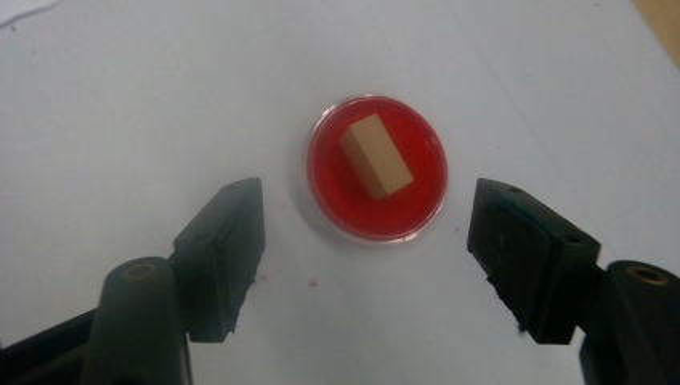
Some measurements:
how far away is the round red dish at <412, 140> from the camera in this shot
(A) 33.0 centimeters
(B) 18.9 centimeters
B
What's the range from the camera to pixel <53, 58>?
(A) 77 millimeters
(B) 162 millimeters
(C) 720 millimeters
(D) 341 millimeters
B
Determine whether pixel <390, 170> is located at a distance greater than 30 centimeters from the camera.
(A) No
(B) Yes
A
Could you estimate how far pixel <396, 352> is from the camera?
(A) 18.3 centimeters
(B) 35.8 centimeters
A
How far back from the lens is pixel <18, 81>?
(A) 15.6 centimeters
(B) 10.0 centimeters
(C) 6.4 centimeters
A
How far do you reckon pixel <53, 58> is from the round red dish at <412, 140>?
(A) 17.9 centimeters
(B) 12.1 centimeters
A
